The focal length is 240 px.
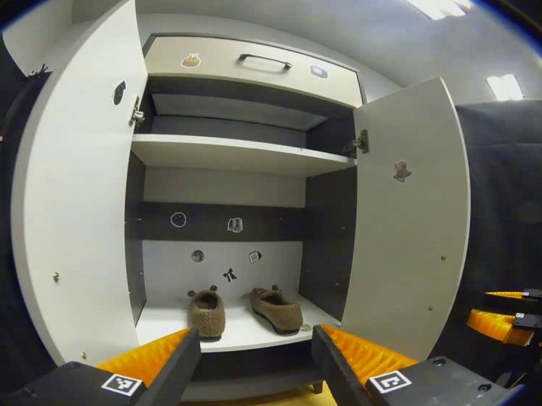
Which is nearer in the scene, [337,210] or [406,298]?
[406,298]

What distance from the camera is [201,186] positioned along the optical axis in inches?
26.22

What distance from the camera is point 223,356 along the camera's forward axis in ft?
1.815

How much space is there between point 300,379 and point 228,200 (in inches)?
25.02

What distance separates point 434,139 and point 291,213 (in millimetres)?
522

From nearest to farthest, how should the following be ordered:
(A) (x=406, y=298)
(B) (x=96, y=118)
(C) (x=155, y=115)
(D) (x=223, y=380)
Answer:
(B) (x=96, y=118) < (A) (x=406, y=298) < (D) (x=223, y=380) < (C) (x=155, y=115)

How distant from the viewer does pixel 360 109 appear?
507 mm

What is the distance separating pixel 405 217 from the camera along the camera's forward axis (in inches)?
14.96

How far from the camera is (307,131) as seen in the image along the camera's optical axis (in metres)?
0.766

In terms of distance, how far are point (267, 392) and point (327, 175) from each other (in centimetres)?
69.7

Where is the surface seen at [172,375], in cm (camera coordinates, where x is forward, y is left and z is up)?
(7.7, 4.8, -9.7)

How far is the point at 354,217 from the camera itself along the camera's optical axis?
531 millimetres

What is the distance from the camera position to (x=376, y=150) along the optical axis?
1.512 feet

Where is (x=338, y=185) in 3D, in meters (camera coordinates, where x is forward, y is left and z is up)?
(0.606, -0.182, 0.055)

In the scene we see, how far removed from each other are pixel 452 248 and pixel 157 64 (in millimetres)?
674

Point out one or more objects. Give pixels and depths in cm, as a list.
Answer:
- black handle (265,58): 45.0 cm

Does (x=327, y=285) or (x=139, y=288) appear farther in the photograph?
(x=327, y=285)

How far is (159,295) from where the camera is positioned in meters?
0.593
